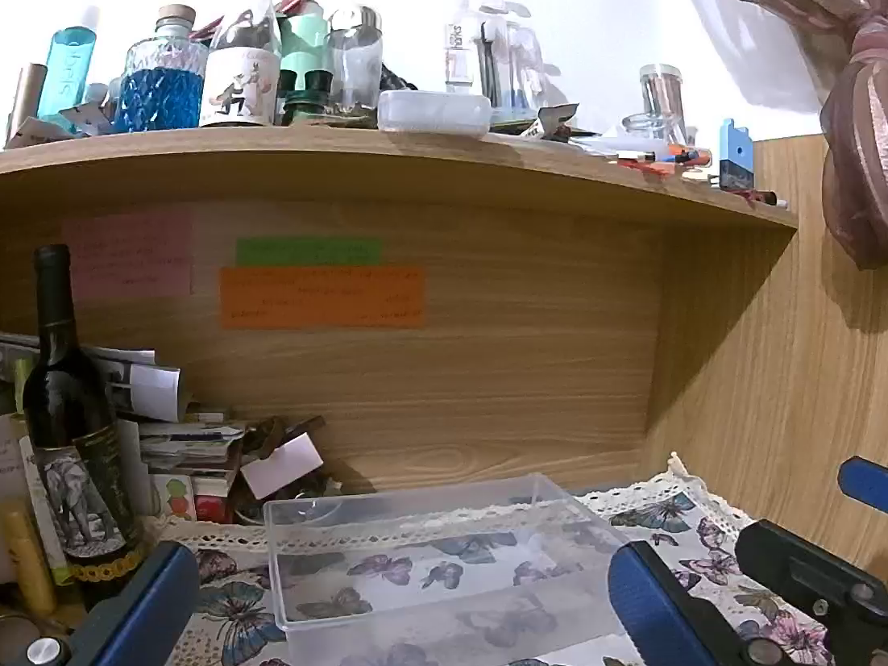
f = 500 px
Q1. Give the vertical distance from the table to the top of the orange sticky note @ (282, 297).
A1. Its top is 236 mm up.

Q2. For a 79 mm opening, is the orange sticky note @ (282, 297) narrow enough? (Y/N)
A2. Y

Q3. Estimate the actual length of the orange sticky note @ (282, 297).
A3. That's around 205 mm.

